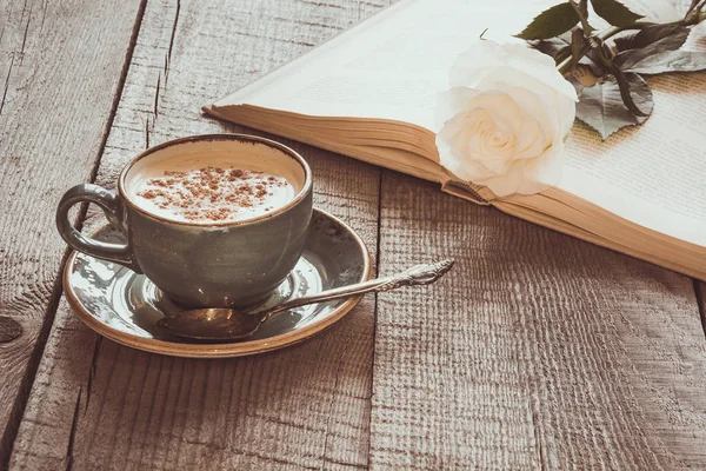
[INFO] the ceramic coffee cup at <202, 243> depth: 63.0 cm.
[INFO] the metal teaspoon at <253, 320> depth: 66.1 cm.
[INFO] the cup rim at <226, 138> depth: 69.4 cm.
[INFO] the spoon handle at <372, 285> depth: 67.4 cm.
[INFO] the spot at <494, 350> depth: 67.3 cm.
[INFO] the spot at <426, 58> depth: 90.3 cm.
